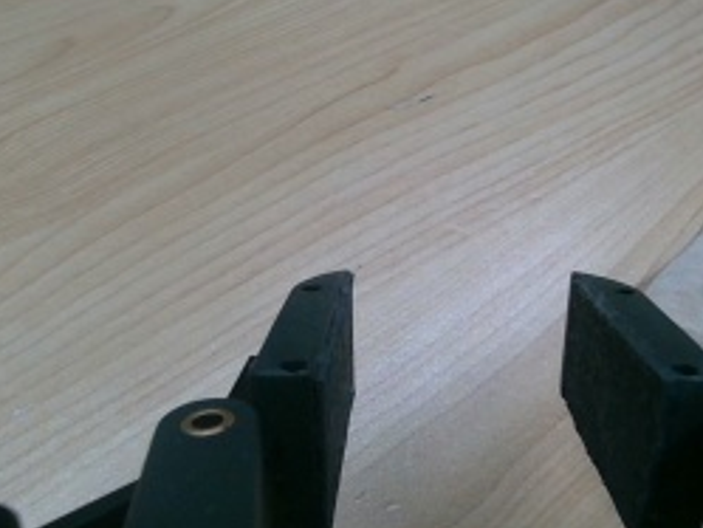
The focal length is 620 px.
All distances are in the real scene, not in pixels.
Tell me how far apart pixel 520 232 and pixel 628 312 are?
100 mm

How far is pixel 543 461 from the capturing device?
0.142 metres

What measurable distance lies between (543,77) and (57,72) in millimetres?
185

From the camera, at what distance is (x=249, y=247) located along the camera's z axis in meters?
0.187

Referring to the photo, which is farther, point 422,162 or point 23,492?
point 422,162

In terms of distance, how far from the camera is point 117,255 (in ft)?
0.615

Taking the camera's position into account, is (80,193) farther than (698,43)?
No

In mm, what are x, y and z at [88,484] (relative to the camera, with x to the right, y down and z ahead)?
(-61, 51, 145)

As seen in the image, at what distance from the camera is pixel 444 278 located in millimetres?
176

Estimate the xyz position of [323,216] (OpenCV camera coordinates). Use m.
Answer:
(-0.008, -0.015, 0.193)

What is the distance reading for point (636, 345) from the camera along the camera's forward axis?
0.077 meters

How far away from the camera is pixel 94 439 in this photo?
0.152m

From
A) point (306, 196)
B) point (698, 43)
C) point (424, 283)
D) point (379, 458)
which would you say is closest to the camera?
point (379, 458)

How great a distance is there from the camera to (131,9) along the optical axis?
0.271 meters

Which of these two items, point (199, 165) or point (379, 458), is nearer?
point (379, 458)

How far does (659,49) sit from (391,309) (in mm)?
166

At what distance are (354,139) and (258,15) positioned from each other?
3.50 inches

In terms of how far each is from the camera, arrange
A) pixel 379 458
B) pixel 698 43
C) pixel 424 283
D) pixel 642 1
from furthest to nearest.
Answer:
1. pixel 642 1
2. pixel 698 43
3. pixel 424 283
4. pixel 379 458

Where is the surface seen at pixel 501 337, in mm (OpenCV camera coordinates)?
(41, 20, 163)

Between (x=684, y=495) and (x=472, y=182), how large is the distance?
0.139 m

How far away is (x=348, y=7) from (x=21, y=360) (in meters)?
0.189

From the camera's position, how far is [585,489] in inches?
5.40

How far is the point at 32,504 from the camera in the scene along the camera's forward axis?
0.143 m
